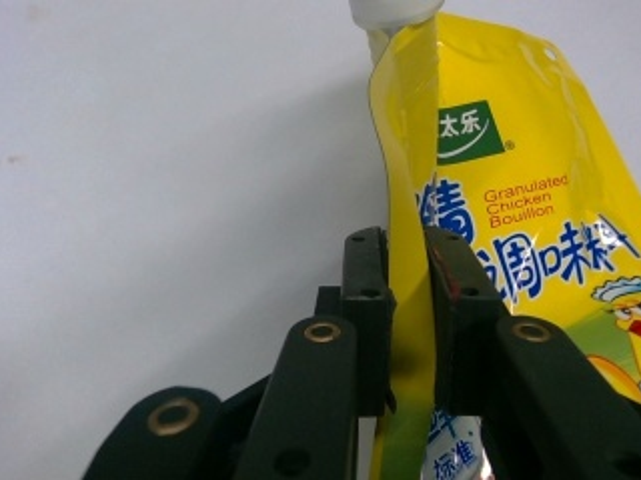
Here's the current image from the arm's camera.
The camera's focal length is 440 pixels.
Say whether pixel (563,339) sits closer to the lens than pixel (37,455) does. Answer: Yes.
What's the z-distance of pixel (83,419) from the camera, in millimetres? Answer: The distance from the camera to pixel (83,419) is 127mm.
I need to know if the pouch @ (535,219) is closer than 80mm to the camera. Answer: No.
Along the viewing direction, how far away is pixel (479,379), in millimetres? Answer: From the lens, pixel (479,379) is about 77mm away.
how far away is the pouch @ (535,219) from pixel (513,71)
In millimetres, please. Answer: Pixel (513,71) and the pouch @ (535,219) sit about 57mm from each other.
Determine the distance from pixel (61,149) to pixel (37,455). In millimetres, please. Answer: The distance from pixel (61,149) to pixel (37,455) is 99mm.
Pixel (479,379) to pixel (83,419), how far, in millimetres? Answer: Pixel (479,379) and pixel (83,419) sit about 110mm from each other.
